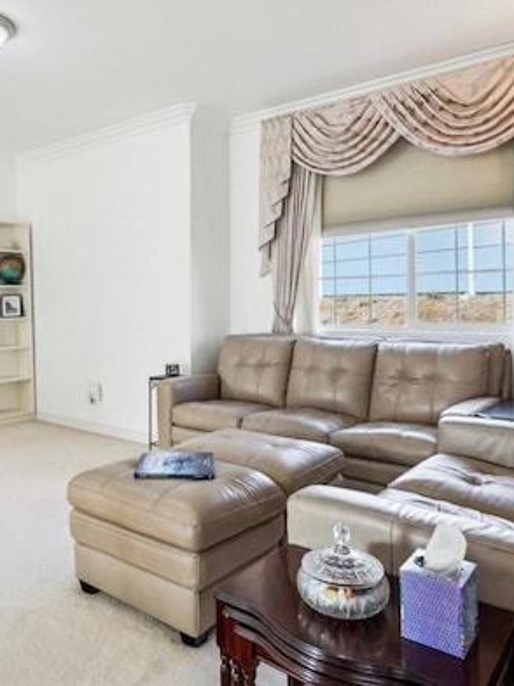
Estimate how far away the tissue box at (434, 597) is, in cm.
110.4
